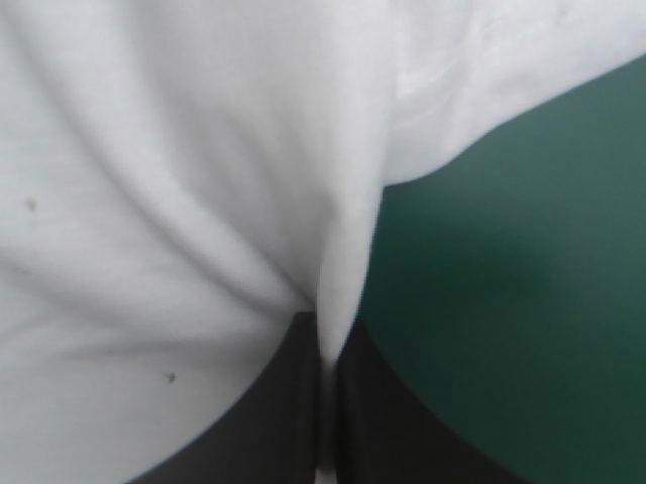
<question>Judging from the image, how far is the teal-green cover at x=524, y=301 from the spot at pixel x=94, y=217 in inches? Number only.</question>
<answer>4.2</answer>
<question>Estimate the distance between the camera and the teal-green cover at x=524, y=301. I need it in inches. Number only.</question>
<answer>4.8</answer>
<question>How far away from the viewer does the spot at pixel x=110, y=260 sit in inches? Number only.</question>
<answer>4.8</answer>
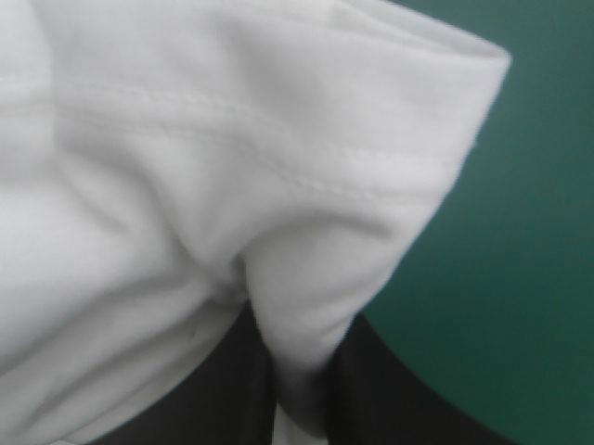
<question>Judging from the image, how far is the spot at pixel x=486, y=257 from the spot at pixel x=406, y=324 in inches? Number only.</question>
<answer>1.4</answer>
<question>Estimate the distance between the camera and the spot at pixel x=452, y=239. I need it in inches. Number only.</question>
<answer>5.9</answer>
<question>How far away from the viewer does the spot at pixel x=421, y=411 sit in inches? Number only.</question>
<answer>2.7</answer>
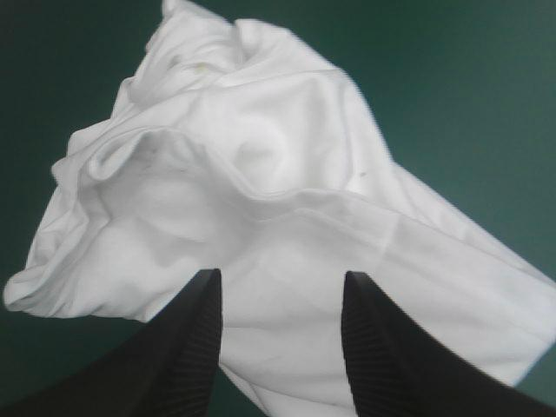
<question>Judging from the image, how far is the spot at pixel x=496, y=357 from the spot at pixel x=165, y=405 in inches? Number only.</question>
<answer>7.5</answer>
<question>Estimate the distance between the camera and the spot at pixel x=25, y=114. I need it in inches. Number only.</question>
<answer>12.7</answer>
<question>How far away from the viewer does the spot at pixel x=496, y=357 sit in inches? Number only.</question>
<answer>8.1</answer>
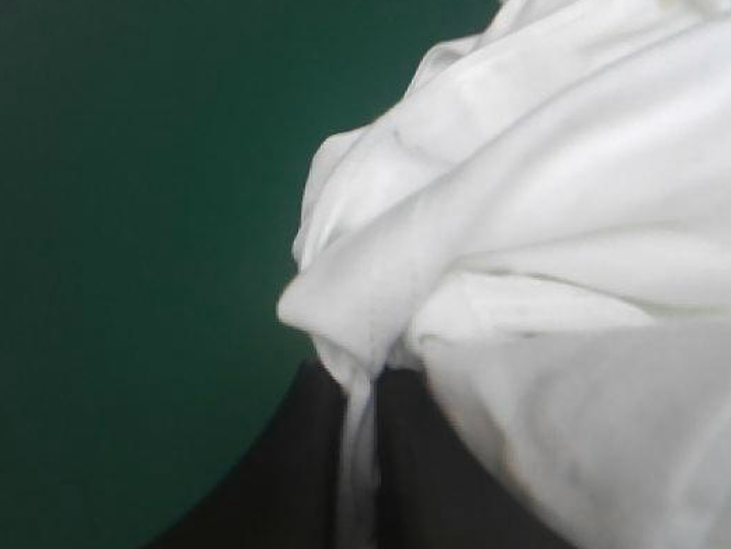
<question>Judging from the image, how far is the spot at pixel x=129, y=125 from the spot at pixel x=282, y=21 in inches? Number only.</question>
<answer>3.6</answer>
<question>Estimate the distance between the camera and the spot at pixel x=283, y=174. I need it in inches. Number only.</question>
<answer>10.5</answer>
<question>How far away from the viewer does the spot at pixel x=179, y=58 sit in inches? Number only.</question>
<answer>12.3</answer>
